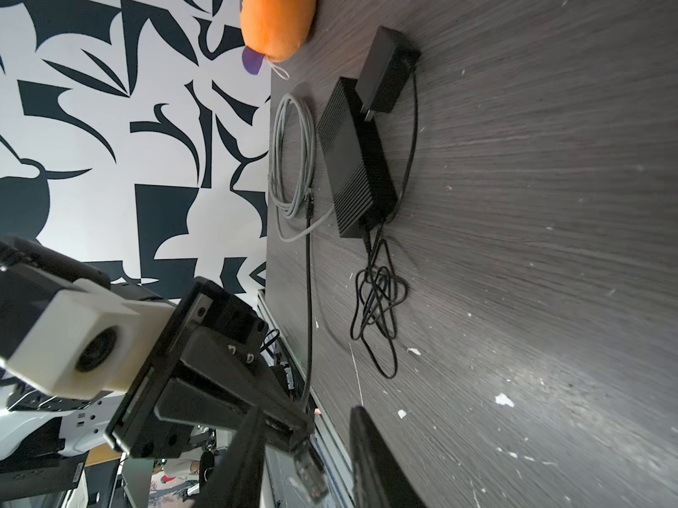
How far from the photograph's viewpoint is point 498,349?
18.5cm

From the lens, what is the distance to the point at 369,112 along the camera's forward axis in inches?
10.81

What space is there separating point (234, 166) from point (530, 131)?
647 mm

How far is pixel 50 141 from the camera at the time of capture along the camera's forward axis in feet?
1.66

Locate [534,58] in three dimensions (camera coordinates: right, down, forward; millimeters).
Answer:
(102, -97, 165)

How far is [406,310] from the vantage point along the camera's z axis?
10.12 inches

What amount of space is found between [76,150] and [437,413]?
2.461ft

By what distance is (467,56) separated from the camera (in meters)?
0.20

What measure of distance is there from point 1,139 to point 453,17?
0.76m

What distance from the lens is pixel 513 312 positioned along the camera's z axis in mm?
177

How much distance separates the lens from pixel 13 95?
46.5cm

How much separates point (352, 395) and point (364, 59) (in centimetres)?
35.1

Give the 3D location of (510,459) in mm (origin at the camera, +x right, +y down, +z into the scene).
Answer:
(101, 114, 180)

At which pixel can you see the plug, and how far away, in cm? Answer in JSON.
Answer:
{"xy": [309, 472], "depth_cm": 12.3}

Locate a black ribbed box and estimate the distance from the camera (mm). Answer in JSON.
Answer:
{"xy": [359, 158], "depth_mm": 269}

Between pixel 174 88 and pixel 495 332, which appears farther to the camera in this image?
pixel 174 88

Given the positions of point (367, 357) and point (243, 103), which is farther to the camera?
point (243, 103)

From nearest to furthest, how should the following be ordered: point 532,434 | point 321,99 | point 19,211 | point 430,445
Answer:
1. point 532,434
2. point 430,445
3. point 321,99
4. point 19,211

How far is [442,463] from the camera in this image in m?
0.23
